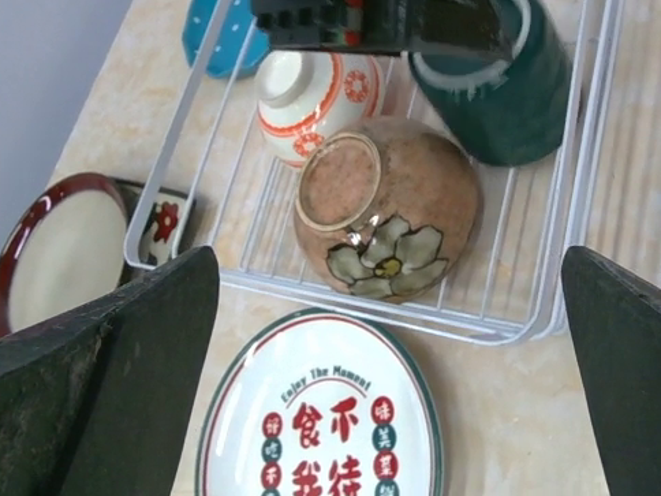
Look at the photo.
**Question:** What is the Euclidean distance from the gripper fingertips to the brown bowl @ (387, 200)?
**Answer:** Approximately 0.197 meters.

